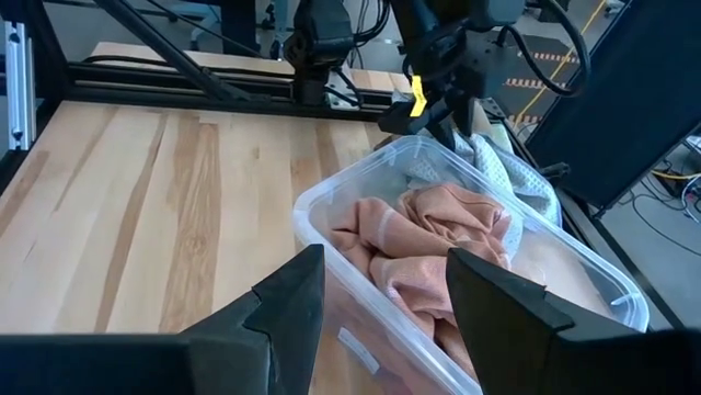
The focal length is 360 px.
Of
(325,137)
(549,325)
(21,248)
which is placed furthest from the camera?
(325,137)

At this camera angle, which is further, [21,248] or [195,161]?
[195,161]

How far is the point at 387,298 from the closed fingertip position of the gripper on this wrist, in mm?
140

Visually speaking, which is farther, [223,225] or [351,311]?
[223,225]

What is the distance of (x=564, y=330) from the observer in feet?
0.193

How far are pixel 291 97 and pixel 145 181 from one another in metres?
0.274

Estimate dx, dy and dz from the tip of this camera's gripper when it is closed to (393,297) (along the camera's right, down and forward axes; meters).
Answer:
(0.016, 0.047, 0.129)

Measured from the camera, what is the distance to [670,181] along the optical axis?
92.19 inches

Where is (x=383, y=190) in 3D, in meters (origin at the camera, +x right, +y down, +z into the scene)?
(0.032, -0.012, 0.381)

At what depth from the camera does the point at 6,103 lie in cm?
42.9

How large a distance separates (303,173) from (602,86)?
175.9cm

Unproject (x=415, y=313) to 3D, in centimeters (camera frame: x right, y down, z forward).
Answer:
(4.2, 7.6, 24.1)

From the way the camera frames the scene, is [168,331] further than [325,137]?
No

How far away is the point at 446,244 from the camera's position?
267mm

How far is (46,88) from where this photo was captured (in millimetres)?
482

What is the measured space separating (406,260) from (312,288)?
0.568 ft

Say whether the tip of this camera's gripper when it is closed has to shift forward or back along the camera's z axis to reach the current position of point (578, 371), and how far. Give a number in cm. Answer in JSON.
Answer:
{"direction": "back", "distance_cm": 5.6}

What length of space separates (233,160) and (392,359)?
34.7 centimetres

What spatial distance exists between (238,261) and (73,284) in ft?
0.513

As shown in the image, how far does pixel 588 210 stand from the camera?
200.8cm

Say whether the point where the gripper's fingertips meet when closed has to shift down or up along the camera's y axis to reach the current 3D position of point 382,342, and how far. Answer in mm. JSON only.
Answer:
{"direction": "down", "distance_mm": 103}

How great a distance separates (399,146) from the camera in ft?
1.231

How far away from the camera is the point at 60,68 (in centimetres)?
47.8

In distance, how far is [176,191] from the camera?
448mm

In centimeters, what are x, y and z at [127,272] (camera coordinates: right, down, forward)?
(-23.6, 7.4, 36.5)

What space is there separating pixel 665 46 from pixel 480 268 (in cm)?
196.4

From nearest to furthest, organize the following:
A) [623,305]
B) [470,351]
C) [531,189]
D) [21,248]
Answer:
[470,351] < [623,305] < [21,248] < [531,189]
